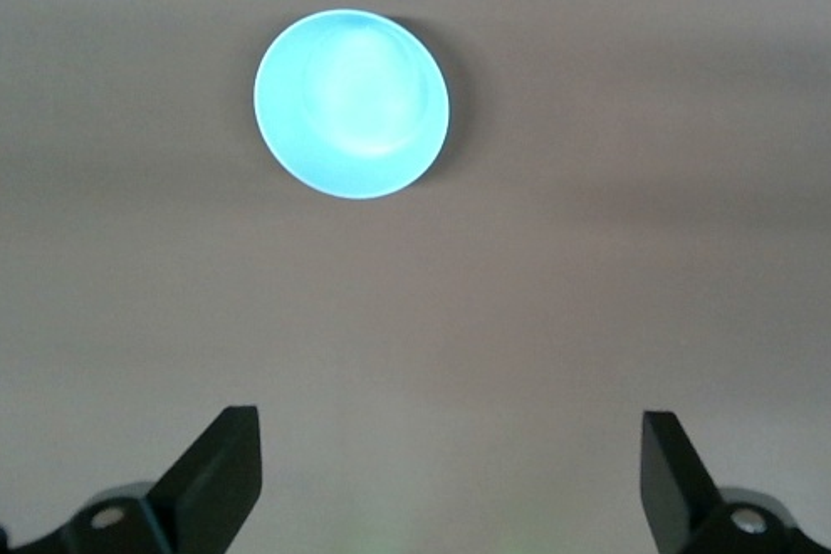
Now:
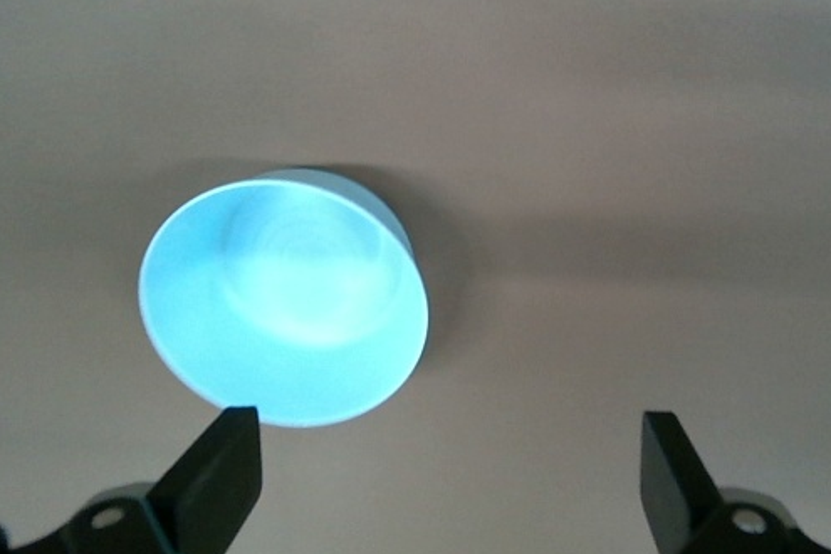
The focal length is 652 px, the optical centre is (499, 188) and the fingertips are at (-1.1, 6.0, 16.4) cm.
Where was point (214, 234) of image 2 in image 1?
[299, 66]
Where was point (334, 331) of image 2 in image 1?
[376, 143]
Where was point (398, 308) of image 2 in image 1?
[427, 123]
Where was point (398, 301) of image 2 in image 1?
[427, 118]
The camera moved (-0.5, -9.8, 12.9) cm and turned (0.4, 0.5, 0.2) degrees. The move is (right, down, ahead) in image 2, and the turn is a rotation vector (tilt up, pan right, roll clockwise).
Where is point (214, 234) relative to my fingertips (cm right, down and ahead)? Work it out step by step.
Match in image 1: (299, 66)
Lens distortion: small
With the camera's turn undone = (299, 66) rotated by (-0.4, -0.5, -0.2) degrees = (293, 71)
Disparity in y = 71 − 234 = -163 px
Pixels from centre = 71 − 188 = -117 px
Depth = (focal length × move down − pixels from centre × move ahead) / disparity = (652 × (-9.8) − (-117) × 12.9) / (-163) = (-6389.6 − (-1509.3)) / (-163) = -4880.3 / (-163) = 29.9 cm
Right of the camera = (x − centre x) × depth / focal length = (214 − 499) × 29.9 / 652 = -13.1 cm
Down from the camera = (y − centre y) × depth / focal length = (234 − 188) × 29.9 / 652 = 2.1 cm
Offset = (right, down, depth) − fingertips = (-13.1, 2.1, 29.9) − (-1.1, 6.0, 16.4) = (-12.0, -3.9, 13.5) cm
Between the fingers? no
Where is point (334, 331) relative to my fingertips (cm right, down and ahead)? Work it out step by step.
Match in image 1: (376, 143)
Lens distortion: small
With the camera's turn undone = (376, 143) rotated by (-0.4, -0.5, -0.2) degrees = (370, 148)
Disparity in y = 148 − 331 = -183 px
Pixels from centre = 148 − 188 = -40 px
Depth = (focal length × move down − pixels from centre × move ahead) / disparity = (652 × (-9.8) − (-40) × 12.9) / (-183) = (-6389.6 − (-516)) / (-183) = -5873.6 / (-183) = 32.1 cm
Right of the camera = (x − centre x) × depth / focal length = (334 − 499) × 32.1 / 652 = -8.1 cm
Down from the camera = (y − centre y) × depth / focal length = (331 − 188) × 32.1 / 652 = 7.0 cm
Offset = (right, down, depth) − fingertips = (-8.1, 7.0, 32.1) − (-1.1, 6.0, 16.4) = (-7.0, 1.0, 15.7) cm
Between the fingers? no
